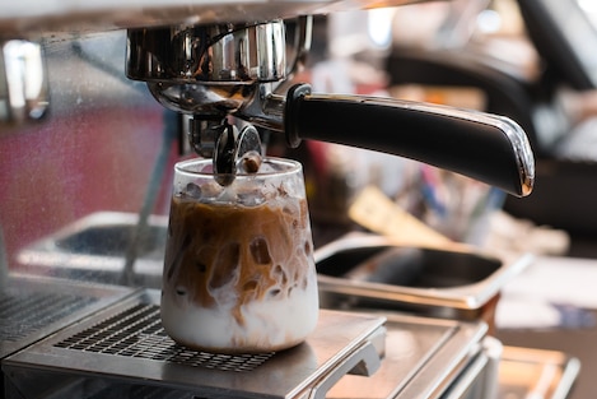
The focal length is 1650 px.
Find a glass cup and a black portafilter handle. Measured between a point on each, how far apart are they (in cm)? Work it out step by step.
Glass cup: pixel (239, 259), depth ≈ 82.7 cm
Black portafilter handle: pixel (416, 135), depth ≈ 81.0 cm
Gap in the image plane ≈ 10.7 cm
Depth gap = 82.7 - 81.0 = 1.7 cm
Total distance = √(gap in the image plane² + depth gap²) = √(10.7² + 1.7²) = 10.8 cm
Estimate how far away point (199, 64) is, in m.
0.789
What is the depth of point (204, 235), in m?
0.828
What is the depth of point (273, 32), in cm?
81.3
